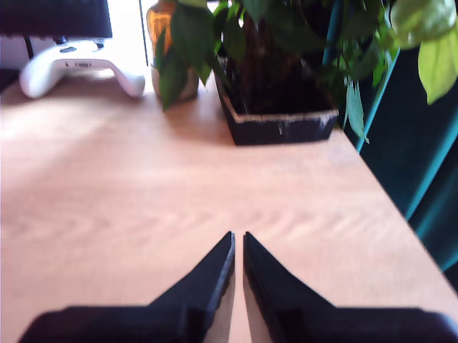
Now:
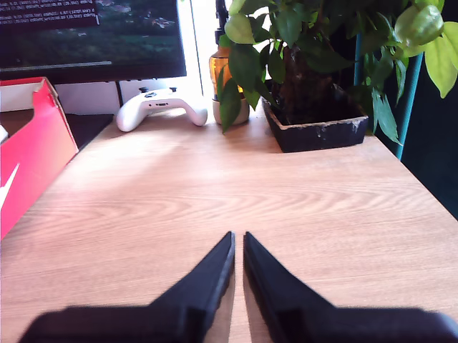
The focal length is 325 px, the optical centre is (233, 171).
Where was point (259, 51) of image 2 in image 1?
[213, 11]
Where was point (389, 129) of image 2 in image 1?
[357, 121]
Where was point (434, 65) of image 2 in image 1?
[428, 65]
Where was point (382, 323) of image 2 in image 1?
on the gripper
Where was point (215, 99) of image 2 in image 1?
[153, 66]
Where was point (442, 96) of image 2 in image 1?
[429, 102]
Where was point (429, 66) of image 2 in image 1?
[422, 64]
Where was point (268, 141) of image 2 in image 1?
[218, 127]
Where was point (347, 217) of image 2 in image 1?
[308, 250]
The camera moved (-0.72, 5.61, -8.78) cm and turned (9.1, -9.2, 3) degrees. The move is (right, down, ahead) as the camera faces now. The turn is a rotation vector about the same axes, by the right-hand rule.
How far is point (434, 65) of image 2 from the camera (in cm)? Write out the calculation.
Match in image 1: (428, 65)
Lens distortion: small
Corrected for the turn = (428, 65) rotated by (-9.1, 9.2, -3) degrees = (491, 99)
Disparity in x = 491 - 434 = 57 px
Pixels from centre = 491 - 233 = 258 px
Depth = (focal length * move right - pixels from centre * move ahead) / disparity = (325 * (-0.72) - 258 * (-8.78)) / 57 = (-234 - (-2265.24)) / 57 = 2031.24 / 57 = 35.6 cm
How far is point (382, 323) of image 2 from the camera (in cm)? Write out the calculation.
Match in image 1: it moves with the camera, so can't triangulate
Estimated depth ≈ 5.4 cm
